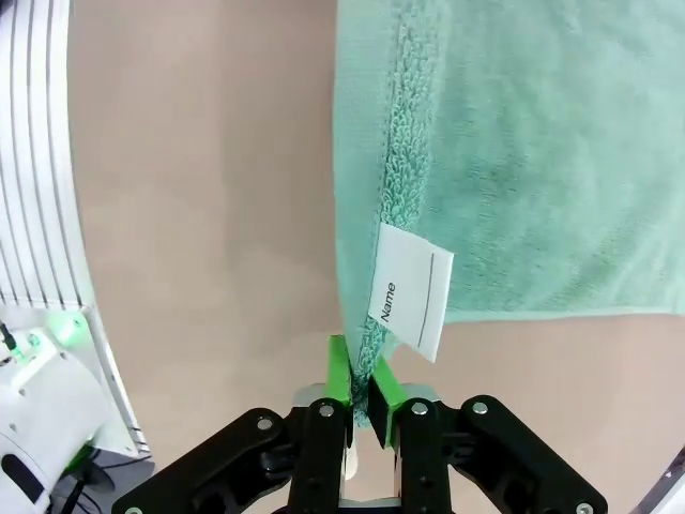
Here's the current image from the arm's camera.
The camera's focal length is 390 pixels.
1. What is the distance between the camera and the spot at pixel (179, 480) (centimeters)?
7.9 centimeters
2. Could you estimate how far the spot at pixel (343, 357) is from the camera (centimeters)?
13.6 centimeters
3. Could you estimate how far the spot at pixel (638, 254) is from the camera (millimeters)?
184 millimeters
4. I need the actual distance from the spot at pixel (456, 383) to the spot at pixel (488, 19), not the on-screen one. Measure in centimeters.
21.1 centimeters
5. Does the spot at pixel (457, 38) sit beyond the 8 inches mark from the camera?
no
